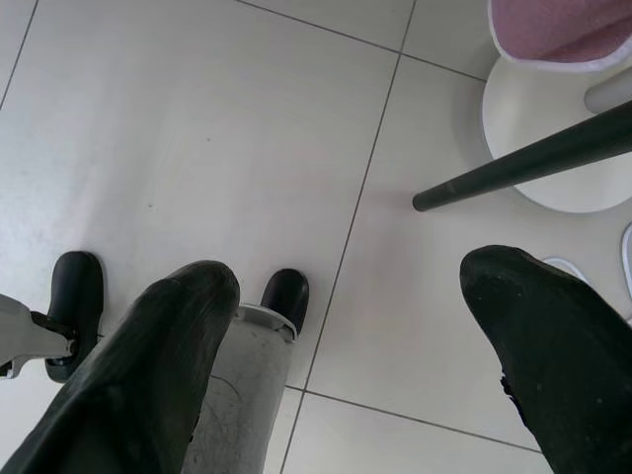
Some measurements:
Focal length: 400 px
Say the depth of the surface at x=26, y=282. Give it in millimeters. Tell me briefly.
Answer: Measured from the camera, the surface at x=26, y=282 is 595 mm away.
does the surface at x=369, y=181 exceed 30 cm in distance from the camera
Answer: yes
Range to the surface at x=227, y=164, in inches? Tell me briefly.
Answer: The distance between the lens and the surface at x=227, y=164 is 24.7 in.
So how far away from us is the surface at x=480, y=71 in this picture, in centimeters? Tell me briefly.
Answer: From where the picture was taken, the surface at x=480, y=71 is about 65.9 cm away.
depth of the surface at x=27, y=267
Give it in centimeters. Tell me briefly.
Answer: In this image, the depth of the surface at x=27, y=267 is roughly 59.6 cm.
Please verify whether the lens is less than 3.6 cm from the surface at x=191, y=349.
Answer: no
